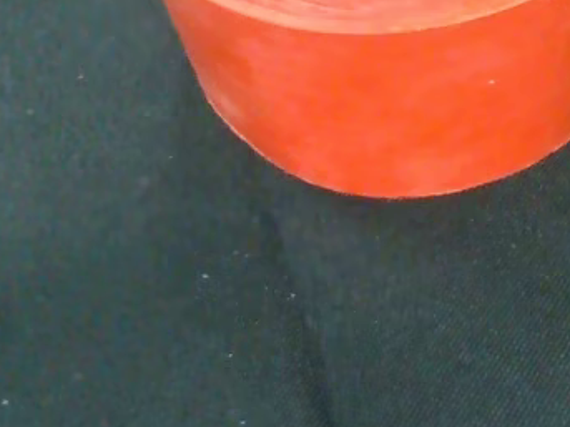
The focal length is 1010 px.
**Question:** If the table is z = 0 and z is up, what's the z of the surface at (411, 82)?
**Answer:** approximately 0.036m

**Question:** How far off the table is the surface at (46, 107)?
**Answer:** approximately 0.000m

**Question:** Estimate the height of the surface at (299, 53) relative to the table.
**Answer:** approximately 0.043m

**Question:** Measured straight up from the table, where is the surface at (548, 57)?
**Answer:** approximately 0.031m

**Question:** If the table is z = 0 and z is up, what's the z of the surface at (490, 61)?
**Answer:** approximately 0.037m

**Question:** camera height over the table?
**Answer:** approximately 0.164m

